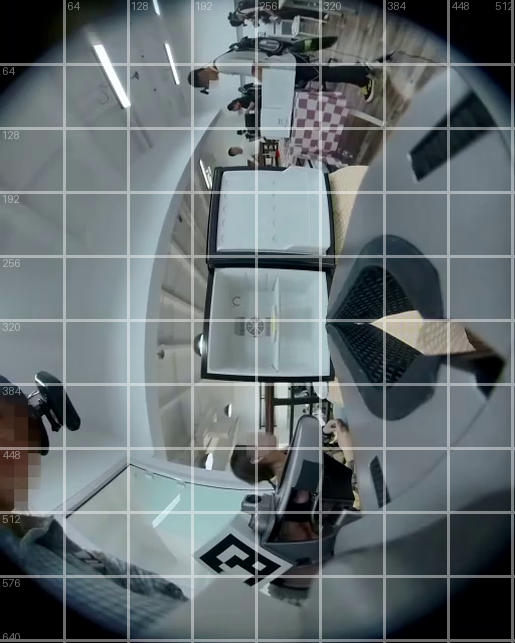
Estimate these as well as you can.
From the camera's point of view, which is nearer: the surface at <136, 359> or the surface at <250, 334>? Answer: the surface at <250, 334>
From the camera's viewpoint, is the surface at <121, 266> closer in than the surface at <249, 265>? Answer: no
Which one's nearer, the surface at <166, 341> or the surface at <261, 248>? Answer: the surface at <261, 248>
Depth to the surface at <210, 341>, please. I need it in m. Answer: 0.505 meters
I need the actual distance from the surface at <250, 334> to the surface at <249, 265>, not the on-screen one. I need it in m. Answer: 0.319 meters
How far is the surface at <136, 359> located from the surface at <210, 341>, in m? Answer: 1.290 meters
